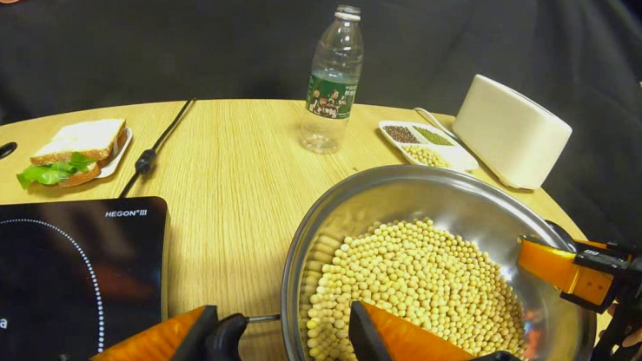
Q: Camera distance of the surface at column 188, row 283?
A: Approx. 19.1 cm.
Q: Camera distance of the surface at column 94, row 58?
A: Approx. 38.2 cm.
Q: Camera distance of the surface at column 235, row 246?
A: Approx. 23.4 cm.
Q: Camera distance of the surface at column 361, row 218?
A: Approx. 23.3 cm.
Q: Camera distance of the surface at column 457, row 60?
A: Approx. 61.8 cm.
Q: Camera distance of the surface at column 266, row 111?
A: Approx. 49.8 cm.
